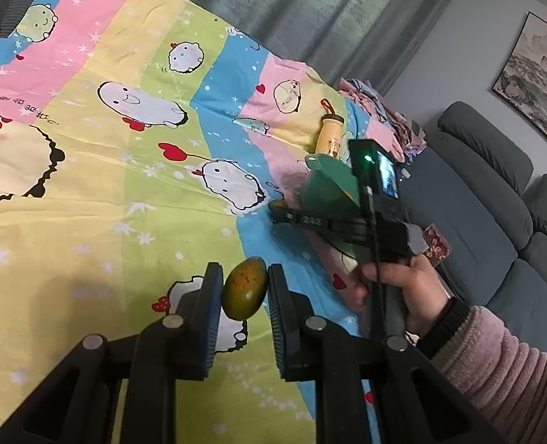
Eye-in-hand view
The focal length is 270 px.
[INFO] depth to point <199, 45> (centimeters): 46
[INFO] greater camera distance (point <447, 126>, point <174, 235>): point <447, 126>
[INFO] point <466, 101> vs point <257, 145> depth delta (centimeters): 55
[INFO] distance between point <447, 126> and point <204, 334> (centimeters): 139
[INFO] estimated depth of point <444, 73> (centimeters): 115
